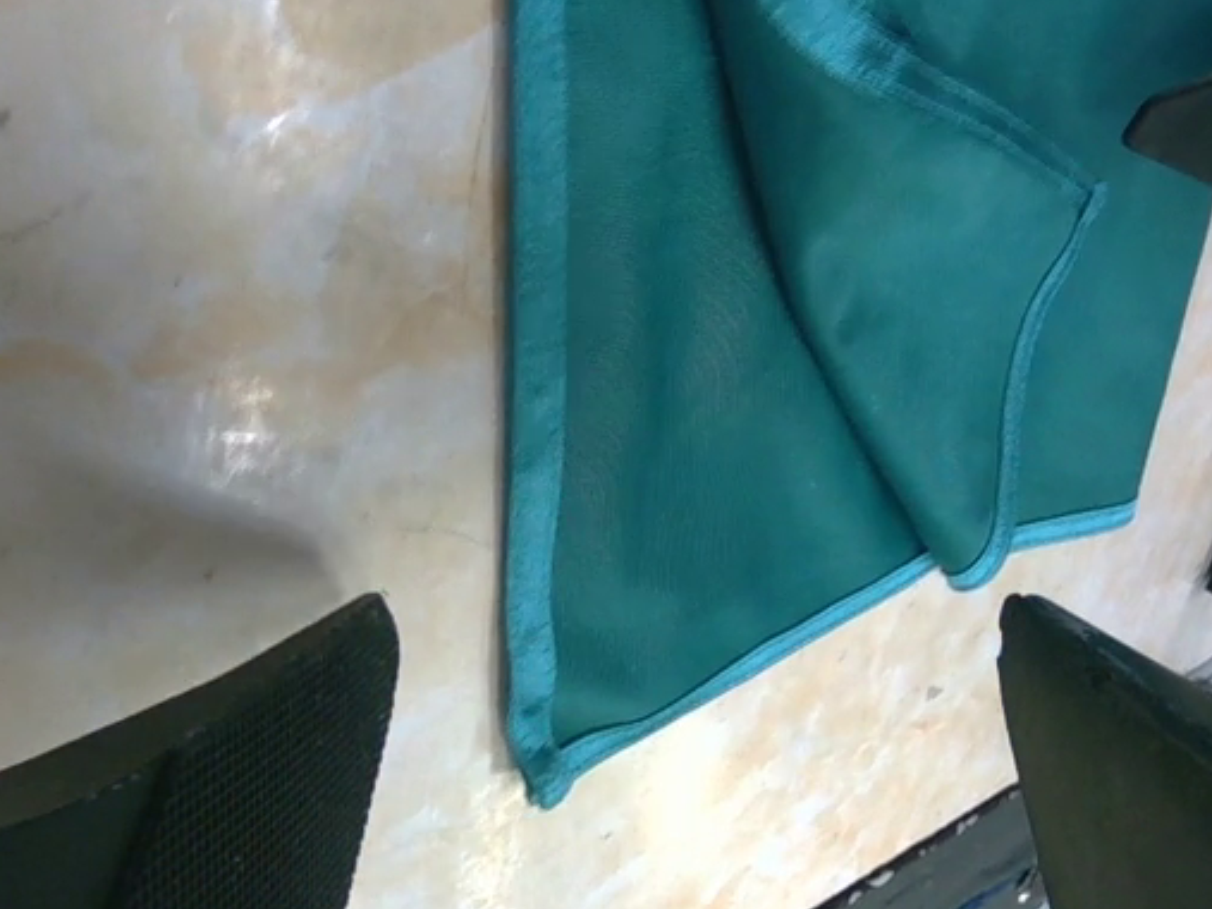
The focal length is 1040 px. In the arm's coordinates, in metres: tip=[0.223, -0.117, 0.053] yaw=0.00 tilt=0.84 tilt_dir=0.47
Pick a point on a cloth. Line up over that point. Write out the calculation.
Cloth: pixel (854, 247)
Spot straight below the gripper: (531, 517)
Error right in the image ≈ 0.071 m
Error up in the image ≈ 0.033 m
Image right, in the arm's axes = (cos(yaw), sin(yaw)) = (cos(0.00), sin(0.00)) = (1.000, 0.000)
Image up, in the arm's axes = (-sin(yaw), cos(yaw)) = (0.000, 1.000)
Move = error right × image right + error up × image up = 0.071 × (1.000, 0.000) + 0.033 × (0.000, 1.000) = (0.071, 0.033) m
Goal = tip + move = (0.223, -0.117) + (0.071, 0.033) = (0.294, -0.084) m
Distance to move = √(0.071² + 0.033²) = 0.078 m
Already lined up (within 0.02 m)? 0.078 ≥ 0.02, so no
